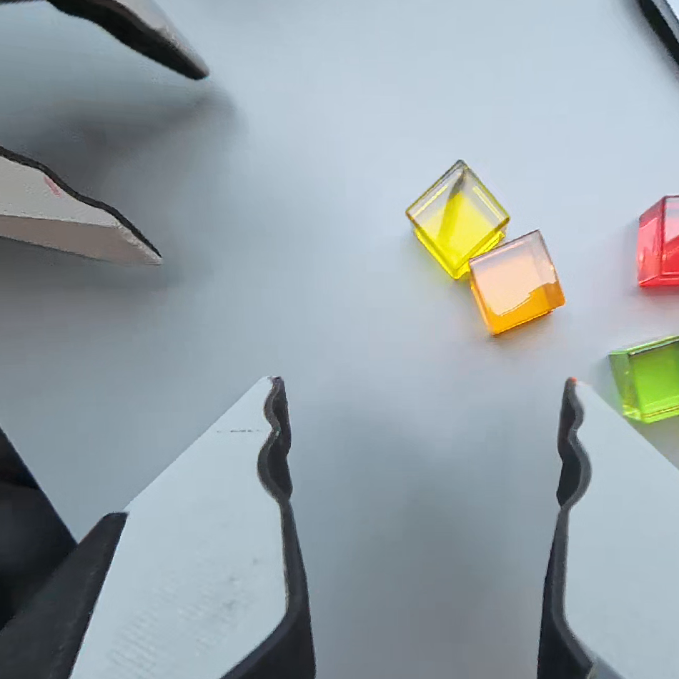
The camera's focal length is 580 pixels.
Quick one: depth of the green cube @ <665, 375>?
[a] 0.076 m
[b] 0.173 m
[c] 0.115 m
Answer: [b] 0.173 m
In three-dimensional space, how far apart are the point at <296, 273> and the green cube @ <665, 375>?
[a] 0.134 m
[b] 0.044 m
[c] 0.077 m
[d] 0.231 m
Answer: [a] 0.134 m
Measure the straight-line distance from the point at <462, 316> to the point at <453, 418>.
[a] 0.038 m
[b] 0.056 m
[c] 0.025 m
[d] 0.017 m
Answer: [a] 0.038 m
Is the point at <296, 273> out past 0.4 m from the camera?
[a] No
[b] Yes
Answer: [a] No
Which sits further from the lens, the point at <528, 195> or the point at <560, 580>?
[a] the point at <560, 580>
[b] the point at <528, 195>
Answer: [b] the point at <528, 195>
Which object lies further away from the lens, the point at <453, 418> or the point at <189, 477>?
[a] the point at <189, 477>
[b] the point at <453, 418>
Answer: [b] the point at <453, 418>
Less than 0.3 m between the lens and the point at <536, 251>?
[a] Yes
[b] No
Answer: [a] Yes
